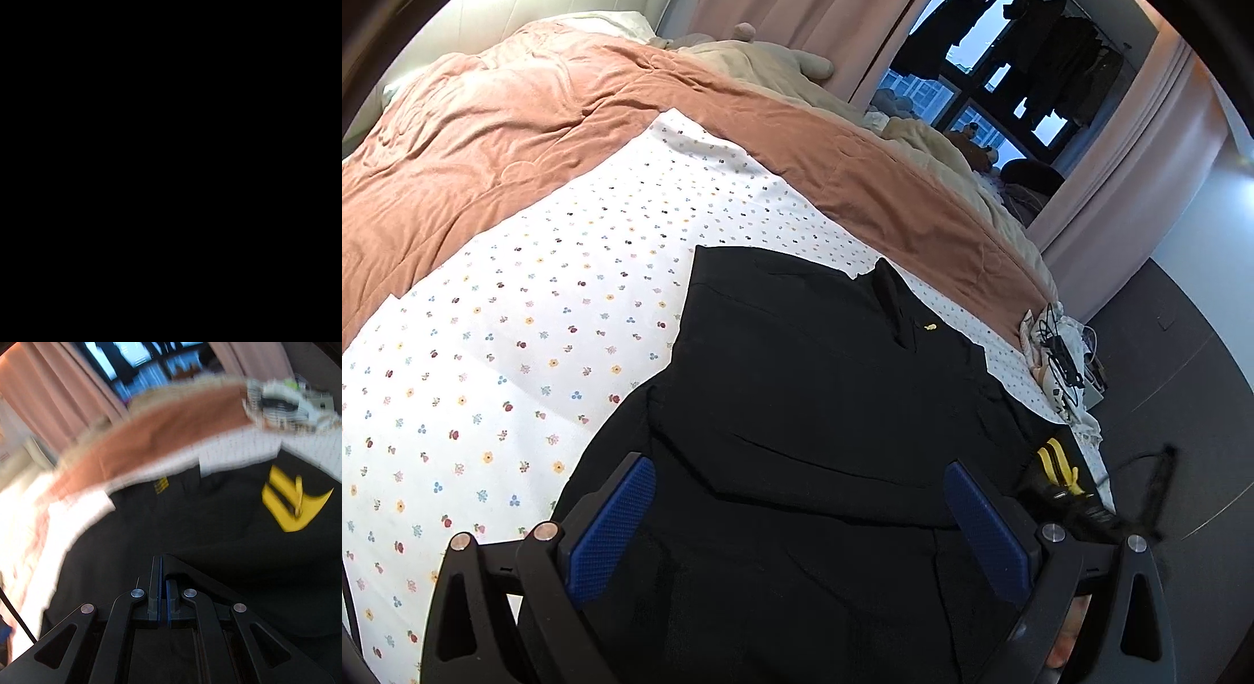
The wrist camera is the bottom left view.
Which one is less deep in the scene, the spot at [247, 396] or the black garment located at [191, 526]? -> The black garment located at [191, 526]
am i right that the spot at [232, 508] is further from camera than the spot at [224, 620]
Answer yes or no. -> Yes
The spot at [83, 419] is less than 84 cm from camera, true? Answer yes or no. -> No
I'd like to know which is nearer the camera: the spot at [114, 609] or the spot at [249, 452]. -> The spot at [114, 609]
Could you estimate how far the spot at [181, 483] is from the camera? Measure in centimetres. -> ~36.9 cm
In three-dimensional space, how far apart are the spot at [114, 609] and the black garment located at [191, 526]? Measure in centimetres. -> ~20.7 cm
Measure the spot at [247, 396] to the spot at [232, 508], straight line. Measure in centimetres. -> ~55.4 cm
